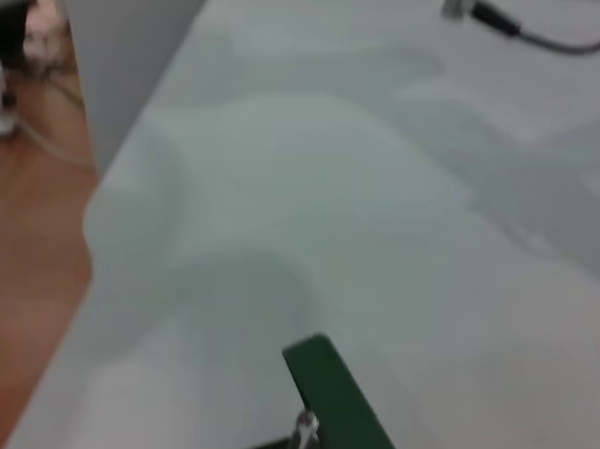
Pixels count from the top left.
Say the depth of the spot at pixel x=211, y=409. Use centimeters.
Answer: 29.9 centimeters.
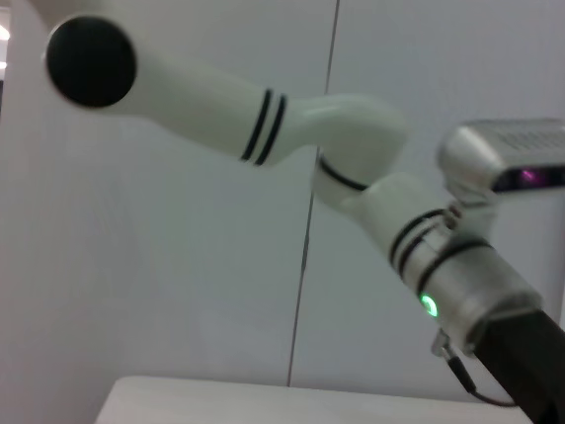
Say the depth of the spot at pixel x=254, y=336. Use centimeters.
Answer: 76.5 centimeters.
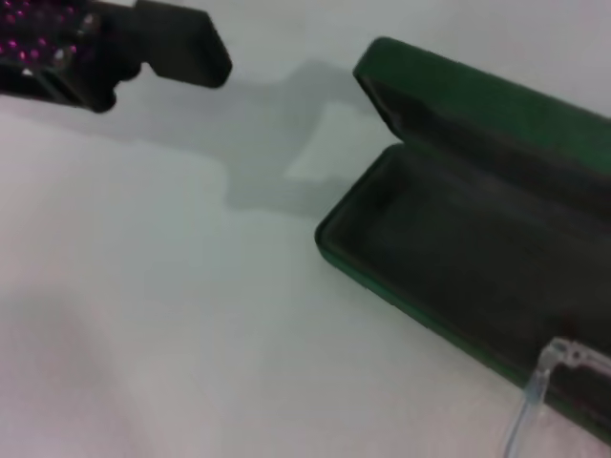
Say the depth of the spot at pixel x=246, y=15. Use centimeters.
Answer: 34.3 centimeters.
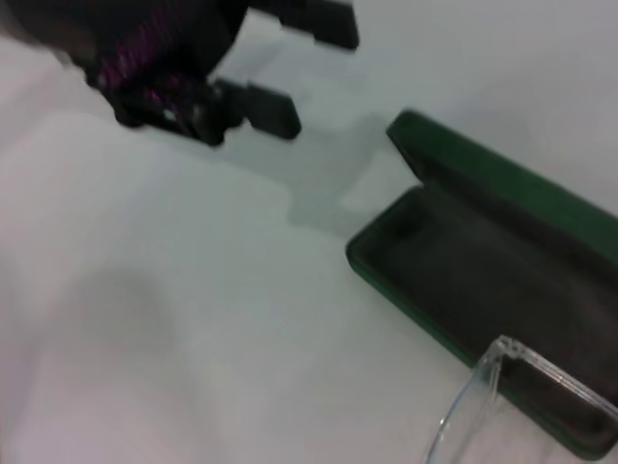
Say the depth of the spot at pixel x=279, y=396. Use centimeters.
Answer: 29.3 centimeters.
